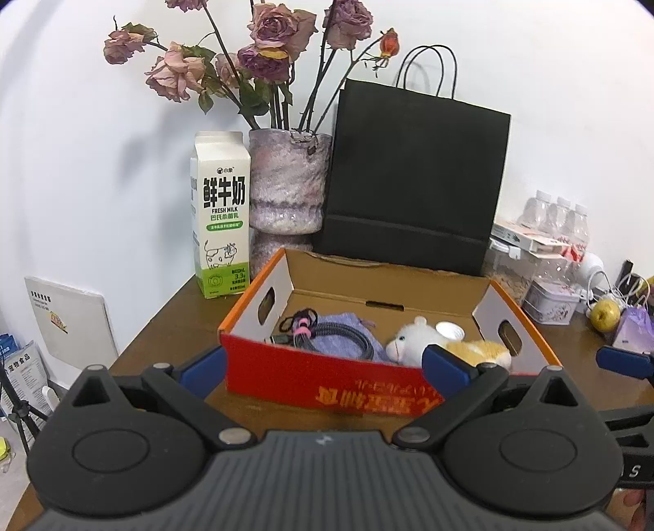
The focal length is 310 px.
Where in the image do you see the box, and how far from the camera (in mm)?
[323,374], 237 mm

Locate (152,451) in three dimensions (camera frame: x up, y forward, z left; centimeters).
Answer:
(-3.6, 4.7, 3.5)

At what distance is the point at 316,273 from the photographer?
1.478 feet

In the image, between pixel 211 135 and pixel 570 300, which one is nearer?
pixel 211 135

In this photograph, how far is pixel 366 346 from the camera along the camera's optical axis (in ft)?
1.113

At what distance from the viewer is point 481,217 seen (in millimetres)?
407

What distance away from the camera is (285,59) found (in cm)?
27.6

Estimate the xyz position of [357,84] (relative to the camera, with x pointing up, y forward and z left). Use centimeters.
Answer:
(26.0, 36.3, -4.4)

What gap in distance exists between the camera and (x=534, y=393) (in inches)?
2.69

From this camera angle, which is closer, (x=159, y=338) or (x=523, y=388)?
(x=523, y=388)

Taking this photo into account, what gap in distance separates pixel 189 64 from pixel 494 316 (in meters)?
0.507

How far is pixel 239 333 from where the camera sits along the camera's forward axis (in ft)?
0.873

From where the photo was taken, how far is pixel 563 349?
14.80 inches

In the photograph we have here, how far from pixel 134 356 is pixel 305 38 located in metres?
0.406

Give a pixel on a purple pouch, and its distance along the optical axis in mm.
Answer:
[348,347], 347 mm

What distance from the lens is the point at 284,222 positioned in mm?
417

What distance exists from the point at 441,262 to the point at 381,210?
4.71 inches

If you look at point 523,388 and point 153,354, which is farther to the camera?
point 153,354

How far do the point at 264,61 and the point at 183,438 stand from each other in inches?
13.75
